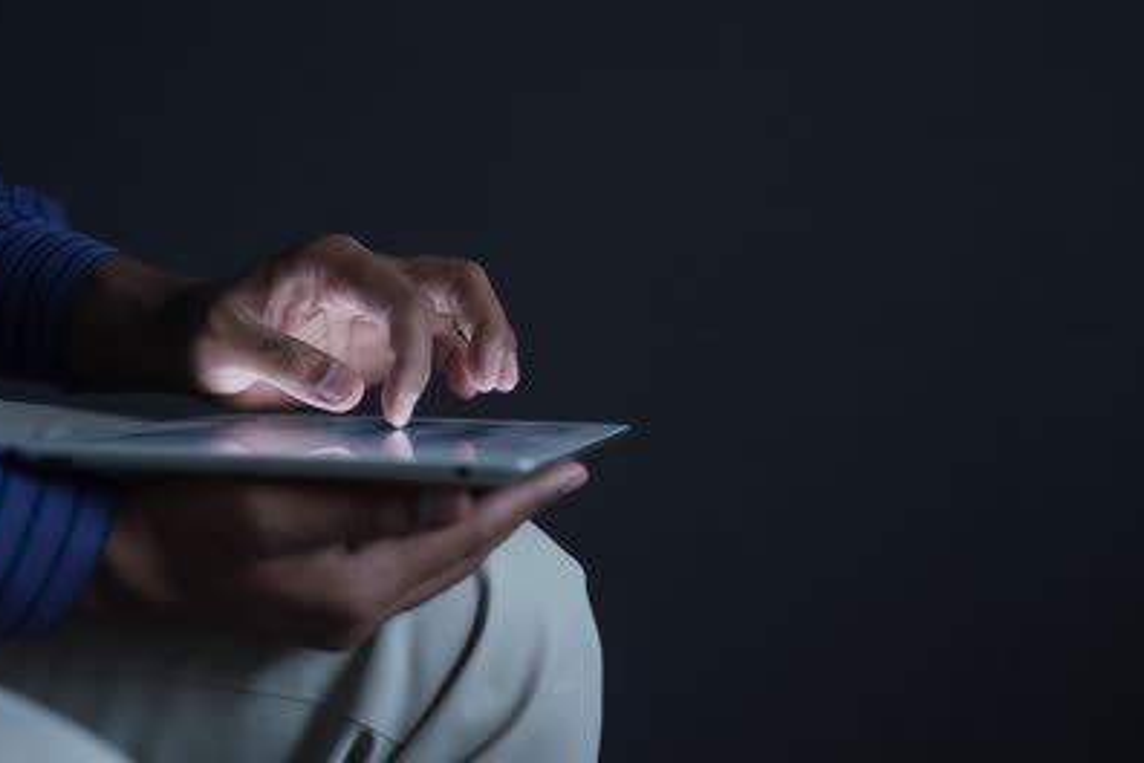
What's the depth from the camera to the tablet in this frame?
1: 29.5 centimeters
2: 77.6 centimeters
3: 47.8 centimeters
2
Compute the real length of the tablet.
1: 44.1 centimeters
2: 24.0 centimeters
2
